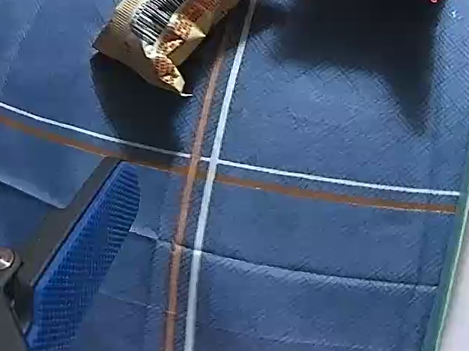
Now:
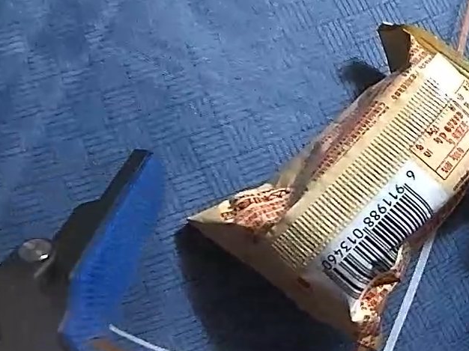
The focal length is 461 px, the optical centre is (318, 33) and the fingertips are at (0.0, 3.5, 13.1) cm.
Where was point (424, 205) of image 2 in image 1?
out of view
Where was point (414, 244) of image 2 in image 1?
[188, 15]
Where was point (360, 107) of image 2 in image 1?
out of view
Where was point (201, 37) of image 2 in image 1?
out of view
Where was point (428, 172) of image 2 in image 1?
out of view
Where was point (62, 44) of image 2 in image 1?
out of view
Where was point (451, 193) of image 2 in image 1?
out of view
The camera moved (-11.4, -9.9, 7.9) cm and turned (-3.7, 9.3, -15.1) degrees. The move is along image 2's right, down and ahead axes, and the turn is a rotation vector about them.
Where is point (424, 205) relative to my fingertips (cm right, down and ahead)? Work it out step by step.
Same point in image 1: out of view, so can't triangulate
Depth by eye ≈ 11.1 cm
Right of the camera ≈ 2.7 cm
Down from the camera ≈ 4.4 cm
Offset = (right, down, depth) − fingertips = (2.7, 4.4, 11.1) − (0.0, 3.5, 13.1) = (2.7, 0.9, -2.0) cm
Between the fingers? maybe
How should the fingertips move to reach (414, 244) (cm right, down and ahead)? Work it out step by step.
Same point in image 1: (188, 15)
Lens distortion: significant, but it mostly cancels in the depth
With the camera's turn undone = (188, 15) rotated by (3.7, -9.3, 15.1) degrees = (116, -63)
Shift in y = -63 − 244 = -307 px
Pixels from centre = -63 − 33 = -96 px
Depth = (focal length × move down − pixels from centre × move ahead) ÷ shift = (461 × (-9.9) − (-96) × 7.9) ÷ (-307) = (-4563.9 − (-758.4)) ÷ (-307) = -3805.5 ÷ (-307) = 12.4 cm
Right of the camera ≈ 2.8 cm
Down from the camera ≈ 6.2 cm
Offset = (right, down, depth) − fingertips = (2.8, 6.2, 12.4) − (0.0, 3.5, 13.1) = (2.8, 2.7, -0.7) cm
Between the fingers? no
